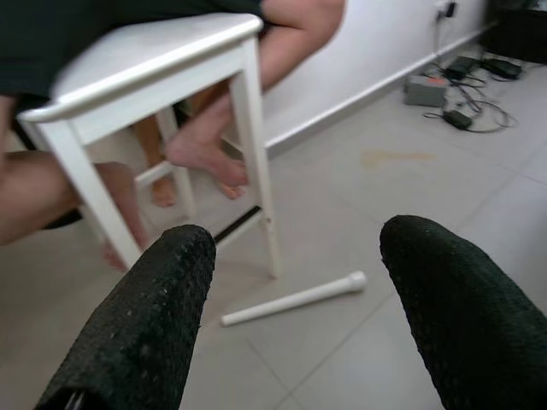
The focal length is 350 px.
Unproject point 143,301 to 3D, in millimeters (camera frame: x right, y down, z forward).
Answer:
(-24, 18, 63)

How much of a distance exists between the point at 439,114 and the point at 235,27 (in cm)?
124.4

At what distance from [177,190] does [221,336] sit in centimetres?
55.2

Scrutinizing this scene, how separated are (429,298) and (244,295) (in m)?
0.899

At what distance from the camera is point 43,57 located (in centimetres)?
40.6

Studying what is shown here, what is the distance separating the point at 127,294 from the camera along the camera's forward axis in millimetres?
66

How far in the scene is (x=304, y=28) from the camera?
0.625 metres

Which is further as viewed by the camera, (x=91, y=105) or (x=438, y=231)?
(x=91, y=105)

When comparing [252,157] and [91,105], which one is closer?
[91,105]

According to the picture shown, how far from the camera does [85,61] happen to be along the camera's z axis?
0.468 metres

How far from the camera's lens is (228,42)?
0.514 meters

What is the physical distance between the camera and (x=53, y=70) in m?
0.417

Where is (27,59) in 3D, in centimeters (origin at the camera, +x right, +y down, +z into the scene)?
(-27.3, -15.7, 38.8)

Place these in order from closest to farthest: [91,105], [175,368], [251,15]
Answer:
1. [175,368]
2. [91,105]
3. [251,15]

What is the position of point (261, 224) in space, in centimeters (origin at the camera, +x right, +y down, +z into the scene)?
(-3.3, 5.4, 83.5)

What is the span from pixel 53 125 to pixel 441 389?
0.456m

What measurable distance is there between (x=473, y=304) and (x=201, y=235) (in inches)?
2.64

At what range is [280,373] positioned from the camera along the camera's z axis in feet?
2.609

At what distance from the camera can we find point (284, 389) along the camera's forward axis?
0.773 m

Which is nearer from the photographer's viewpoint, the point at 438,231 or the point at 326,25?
the point at 438,231

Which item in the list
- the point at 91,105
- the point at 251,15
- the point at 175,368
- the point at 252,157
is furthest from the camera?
the point at 252,157

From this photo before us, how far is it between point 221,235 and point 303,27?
1.396ft

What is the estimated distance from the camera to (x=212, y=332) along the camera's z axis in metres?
0.868
